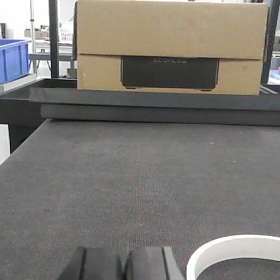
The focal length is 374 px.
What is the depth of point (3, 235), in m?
0.443
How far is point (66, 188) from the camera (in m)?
0.569
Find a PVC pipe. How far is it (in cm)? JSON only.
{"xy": [247, 243], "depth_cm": 40.2}
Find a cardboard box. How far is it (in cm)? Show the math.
Location: (171, 34)
Endpoints: (77, 44), (263, 49)
Apparent size = sqrt((263 - 77)^2 + (49 - 44)^2) = 186 px
Physical size ≈ 45.4 cm
Depth = focal length * physical size / apparent size = 374 * 45.4 / 186 = 91.3 cm
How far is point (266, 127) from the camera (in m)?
0.925
